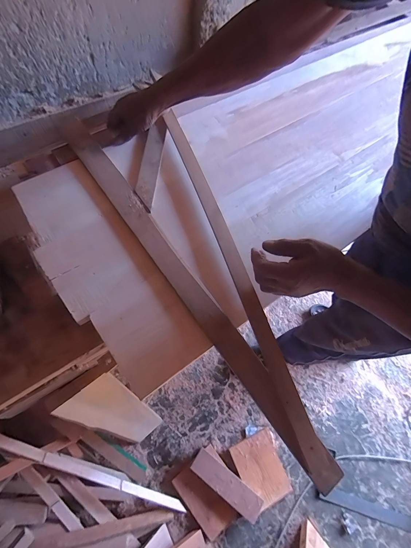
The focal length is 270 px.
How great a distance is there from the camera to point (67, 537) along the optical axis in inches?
30.58

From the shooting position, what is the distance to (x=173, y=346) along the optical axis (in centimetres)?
41.7

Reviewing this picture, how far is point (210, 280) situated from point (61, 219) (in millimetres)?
292

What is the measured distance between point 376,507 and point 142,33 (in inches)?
66.18

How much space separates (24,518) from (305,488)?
2.890ft

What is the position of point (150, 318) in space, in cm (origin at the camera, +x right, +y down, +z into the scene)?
(-8.8, 7.2, 43.3)

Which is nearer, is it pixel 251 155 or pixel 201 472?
pixel 251 155

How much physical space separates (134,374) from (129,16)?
90.7cm

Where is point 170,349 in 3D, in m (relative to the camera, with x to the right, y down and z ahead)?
(-0.054, 0.116, 0.415)

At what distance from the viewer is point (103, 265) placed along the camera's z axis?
0.463 m

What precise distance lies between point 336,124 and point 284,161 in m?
0.204

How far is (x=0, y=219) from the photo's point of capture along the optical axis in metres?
0.627

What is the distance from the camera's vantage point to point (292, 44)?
35.0 cm

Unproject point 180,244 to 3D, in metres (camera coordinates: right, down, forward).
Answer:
(-0.044, -0.053, 0.484)

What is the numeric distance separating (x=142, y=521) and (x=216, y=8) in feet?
5.168

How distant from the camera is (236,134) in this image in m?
0.622

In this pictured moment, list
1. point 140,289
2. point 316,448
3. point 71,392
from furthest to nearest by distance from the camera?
point 71,392 → point 140,289 → point 316,448

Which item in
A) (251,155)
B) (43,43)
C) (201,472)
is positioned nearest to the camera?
(251,155)

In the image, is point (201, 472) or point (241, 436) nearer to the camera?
point (201, 472)

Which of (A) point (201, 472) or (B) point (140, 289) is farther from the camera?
(A) point (201, 472)

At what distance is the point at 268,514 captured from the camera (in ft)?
2.985

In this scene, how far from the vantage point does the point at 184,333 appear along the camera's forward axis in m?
0.423

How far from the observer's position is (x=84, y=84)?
0.777 meters
